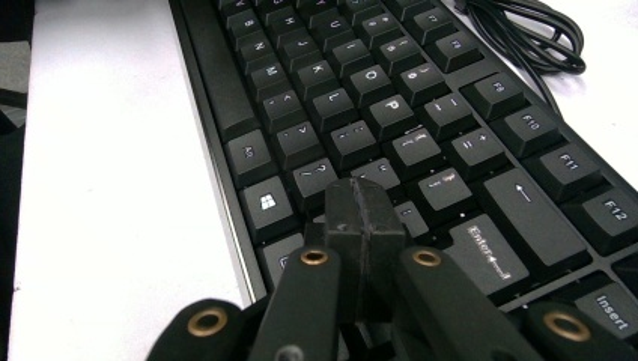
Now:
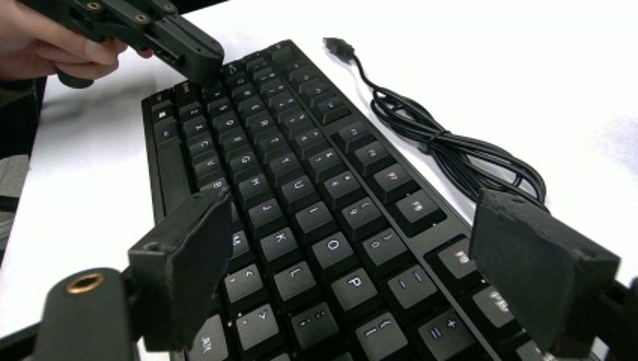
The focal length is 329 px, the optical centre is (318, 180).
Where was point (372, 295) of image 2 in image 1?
[409, 115]
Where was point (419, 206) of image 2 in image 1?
[457, 45]
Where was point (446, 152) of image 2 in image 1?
[485, 7]
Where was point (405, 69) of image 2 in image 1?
out of view
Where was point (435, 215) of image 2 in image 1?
[473, 54]
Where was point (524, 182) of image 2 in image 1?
[562, 37]
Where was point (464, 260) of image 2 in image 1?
[499, 90]
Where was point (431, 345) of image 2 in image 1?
[462, 152]
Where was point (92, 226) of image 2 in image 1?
[117, 69]
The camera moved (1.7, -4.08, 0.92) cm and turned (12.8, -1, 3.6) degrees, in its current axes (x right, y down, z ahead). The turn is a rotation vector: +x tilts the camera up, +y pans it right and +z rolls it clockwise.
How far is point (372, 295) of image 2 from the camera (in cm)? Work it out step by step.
Same point in image 1: (409, 115)
Lens distortion: small
With the camera's turn undone = (409, 115) rotated by (-12.8, 1, -3.6) degrees = (411, 184)
Shift in y = 184 − 295 = -111 px
Pixels from centre = 184 − 180 = 4 px
Depth = (focal length × move down − pixels from centre × move ahead) ÷ shift = (329 × (-4.08) − 4 × 0.92) ÷ (-111) = (-1342.32 − 3.68) ÷ (-111) = -1346 ÷ (-111) = 12.1 cm
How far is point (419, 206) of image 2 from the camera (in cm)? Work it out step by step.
Same point in image 1: (457, 45)
Lens distortion: small
With the camera's turn undone = (457, 45) rotated by (-12.8, 1, -3.6) degrees = (448, 116)
Shift in y = 116 − 206 = -90 px
Pixels from centre = 116 − 180 = -64 px
Depth = (focal length × move down − pixels from centre × move ahead) ÷ shift = (329 × (-4.08) − (-64) × 0.92) ÷ (-90) = (-1342.32 − (-58.88)) ÷ (-90) = -1283.44 ÷ (-90) = 14.3 cm
